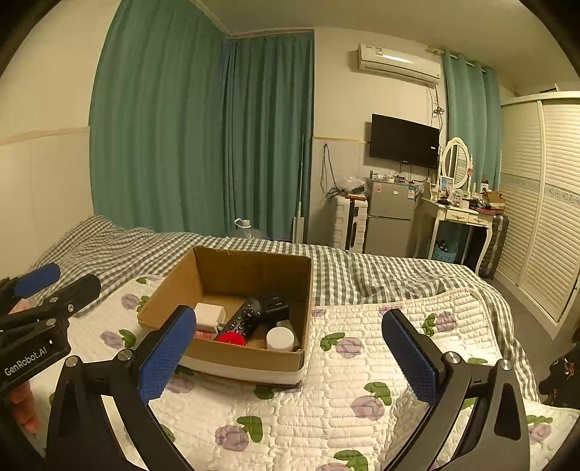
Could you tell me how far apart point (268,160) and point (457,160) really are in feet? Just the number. 7
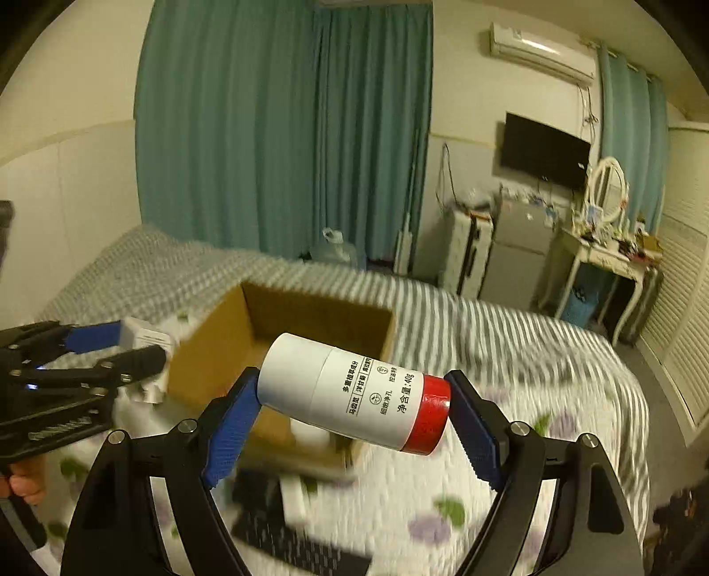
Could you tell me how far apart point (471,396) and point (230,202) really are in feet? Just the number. 5
